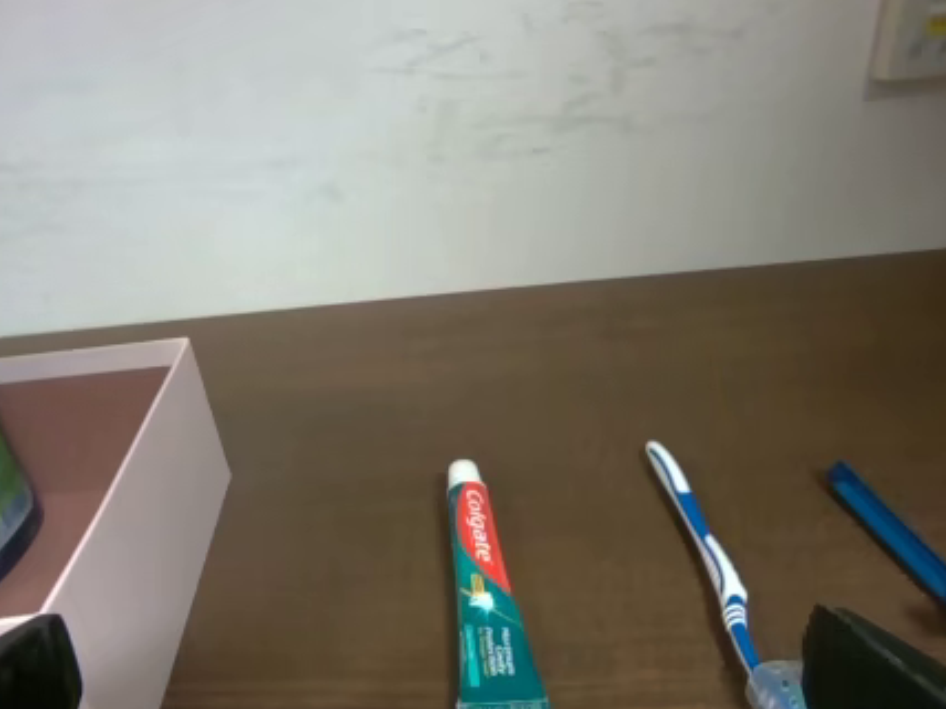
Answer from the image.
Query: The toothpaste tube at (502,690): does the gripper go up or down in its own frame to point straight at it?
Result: Move the gripper down.
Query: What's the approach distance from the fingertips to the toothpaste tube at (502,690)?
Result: It's 128 millimetres.
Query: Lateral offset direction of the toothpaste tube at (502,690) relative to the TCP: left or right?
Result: Looks like right.
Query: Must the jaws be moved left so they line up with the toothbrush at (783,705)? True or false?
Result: False.
